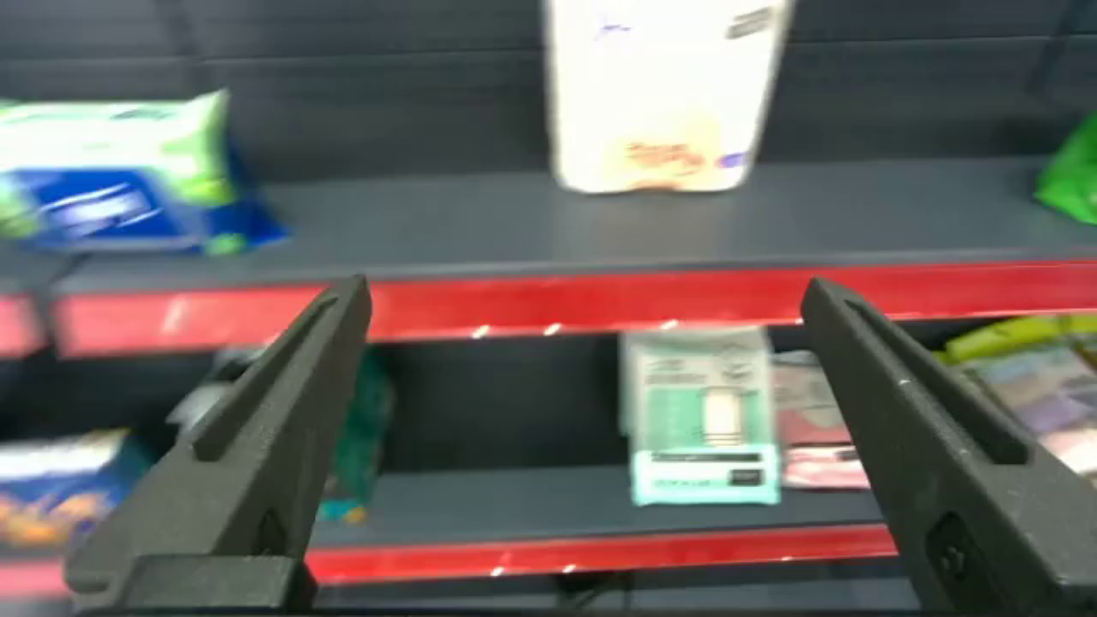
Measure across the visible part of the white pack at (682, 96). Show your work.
Actual size: about 16.2 cm
Endpoints: (547, 96), (770, 96)
Apparent size = 770 - 547 = 223 px
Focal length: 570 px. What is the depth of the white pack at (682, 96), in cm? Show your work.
Depth = focal length * actual size / apparent size = 570 * 16.2 / 223 = 41.4 cm
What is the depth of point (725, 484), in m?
0.669
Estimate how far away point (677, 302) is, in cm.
38.1
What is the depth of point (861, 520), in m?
0.662
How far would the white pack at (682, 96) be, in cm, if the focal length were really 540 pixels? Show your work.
Depth = focal length * actual size / apparent size = 540 * 16.2 / 223 = 39.2 cm
